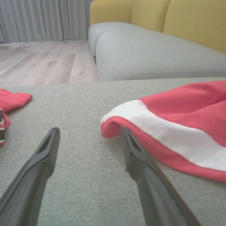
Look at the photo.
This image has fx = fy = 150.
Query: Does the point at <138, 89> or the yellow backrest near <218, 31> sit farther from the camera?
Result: The yellow backrest near <218, 31>.
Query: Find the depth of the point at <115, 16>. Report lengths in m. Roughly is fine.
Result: Somewhere near 2.47 metres.
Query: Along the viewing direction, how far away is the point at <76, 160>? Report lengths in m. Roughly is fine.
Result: The depth is 0.16 metres.
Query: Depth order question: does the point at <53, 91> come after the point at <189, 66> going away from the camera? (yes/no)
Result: No
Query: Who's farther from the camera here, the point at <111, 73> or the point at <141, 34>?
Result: The point at <141, 34> is further away.
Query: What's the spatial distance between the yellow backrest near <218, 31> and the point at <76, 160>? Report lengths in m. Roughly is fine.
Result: Somewhere around 1.04 metres.
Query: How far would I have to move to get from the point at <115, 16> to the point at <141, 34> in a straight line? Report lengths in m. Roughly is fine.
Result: That's roughly 1.67 metres.
